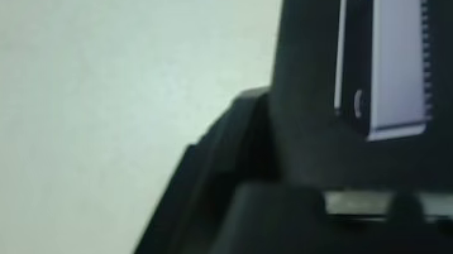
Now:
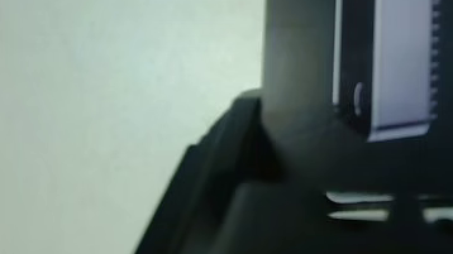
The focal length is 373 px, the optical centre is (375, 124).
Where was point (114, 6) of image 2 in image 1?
[134, 26]
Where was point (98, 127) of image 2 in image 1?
[103, 135]
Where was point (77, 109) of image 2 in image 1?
[85, 117]
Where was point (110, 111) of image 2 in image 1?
[117, 121]
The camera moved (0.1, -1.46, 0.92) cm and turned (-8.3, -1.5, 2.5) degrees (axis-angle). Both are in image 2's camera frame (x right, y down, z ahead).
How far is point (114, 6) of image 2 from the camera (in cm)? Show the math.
Same point in image 1: (134, 26)
Lens distortion: small
Corrected for the turn = (134, 26) rotated by (8.3, 1.5, -2.5) degrees = (131, -21)
Parallax in y = -21 - 6 = -27 px
Pixels from centre = -21 - 124 = -145 px
Depth = (focal length * move down - pixels from centre * move ahead) / parallax = (373 * (-1.46) - (-145) * 0.92) / (-27) = (-544.58 - (-133.4)) / (-27) = -411.18 / (-27) = 15.2 cm
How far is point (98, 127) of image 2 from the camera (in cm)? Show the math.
Same point in image 1: (103, 135)
Lens distortion: small
Corrected for the turn = (103, 135) rotated by (8.3, 1.5, -2.5) degrees = (116, 93)
Parallax in y = 93 - 127 = -34 px
Pixels from centre = 93 - 124 = -31 px
Depth = (focal length * move down - pixels from centre * move ahead) / parallax = (373 * (-1.46) - (-31) * 0.92) / (-34) = (-544.58 - (-28.52)) / (-34) = -516.06 / (-34) = 15.2 cm
